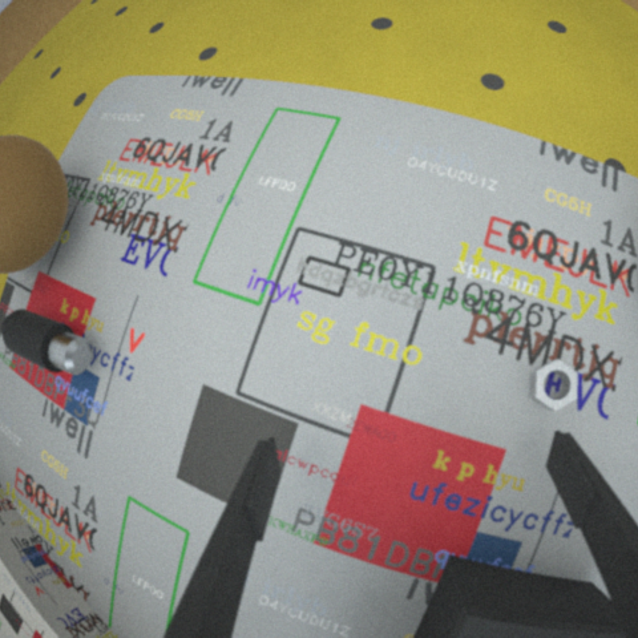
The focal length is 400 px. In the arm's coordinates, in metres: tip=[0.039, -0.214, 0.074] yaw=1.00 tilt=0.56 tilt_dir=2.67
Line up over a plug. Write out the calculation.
Plug: pixel (45, 342)
Where the gripper would land: (415, 446)
Error right in the picture ~ -0.128 m
Error up in the picture ~ 0.029 m
Picture right, in the arm's axes = (cos(yaw), sin(yaw)) = (cos(1.00), sin(1.00)) = (0.540, 0.841)
Picture up, in the arm's axes = (-sin(yaw), cos(yaw)) = (-0.841, 0.540)
Move = error right * picture right + error up * picture up = -0.128 * (0.540, 0.841) + 0.029 * (-0.841, 0.540) = (-0.094, -0.092) m
New position = tip + move = (0.039, -0.214) + (-0.094, -0.092) = (-0.055, -0.306) m
Length of the move = sqrt((-0.094)**2 + (-0.092)**2) = 0.132 m
Lined up before moving (within 0.02 m)? 0.132 >= 0.02, so no
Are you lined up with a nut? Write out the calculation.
Nut: pixel (566, 386)
Where the gripper would land: (415, 446)
Error right in the picture ~ 0.044 m
Error up in the picture ~ 0.016 m
Picture right, in the arm's axes = (cos(yaw), sin(yaw)) = (cos(1.00), sin(1.00)) = (0.540, 0.841)
Picture up, in the arm's axes = (-sin(yaw), cos(yaw)) = (-0.841, 0.540)
Move = error right * picture right + error up * picture up = 0.044 * (0.540, 0.841) + 0.016 * (-0.841, 0.540) = (0.010, 0.046) m
New position = tip + move = (0.039, -0.214) + (0.010, 0.046) = (0.049, -0.168) m
Length of the move = sqrt(0.010**2 + 0.046**2) = 0.047 m
Lined up (within 0.02 m)? 0.047 >= 0.02, so no
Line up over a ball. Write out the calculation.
Ball: pixel (8, 204)
Where the gripper would land: (415, 446)
Error right in the picture ~ -0.136 m
Error up in the picture ~ 0.073 m
Picture right, in the arm's axes = (cos(yaw), sin(yaw)) = (cos(1.00), sin(1.00)) = (0.540, 0.841)
Picture up, in the arm's axes = (-sin(yaw), cos(yaw)) = (-0.841, 0.540)
Move = error right * picture right + error up * picture up = -0.136 * (0.540, 0.841) + 0.073 * (-0.841, 0.540) = (-0.135, -0.075) m
New position = tip + move = (0.039, -0.214) + (-0.135, -0.075) = (-0.096, -0.289) m
Length of the move = sqrt((-0.135)**2 + (-0.075)**2) = 0.154 m
Lined up before moving (within 0.02 m)? 0.154 >= 0.02, so no
